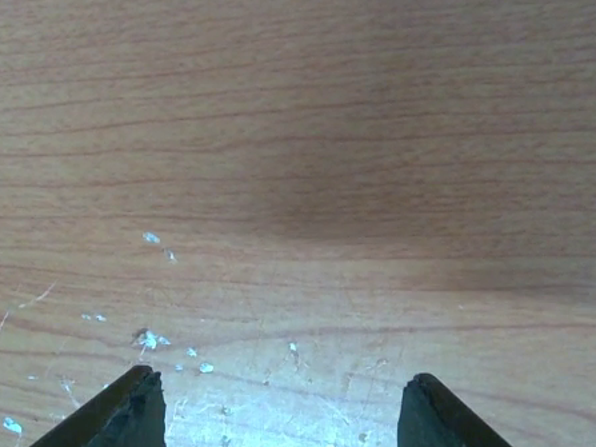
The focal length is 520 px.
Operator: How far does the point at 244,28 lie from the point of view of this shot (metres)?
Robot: 0.117 metres
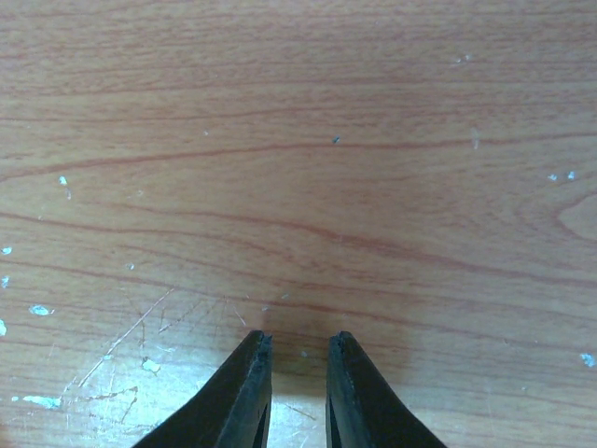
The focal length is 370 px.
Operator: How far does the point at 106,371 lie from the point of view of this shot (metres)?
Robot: 0.102 metres
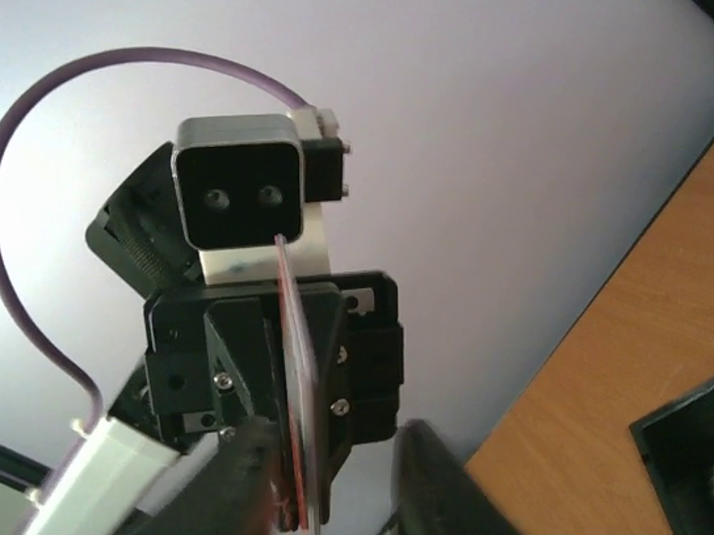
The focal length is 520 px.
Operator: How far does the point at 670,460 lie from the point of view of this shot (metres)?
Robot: 0.406 metres
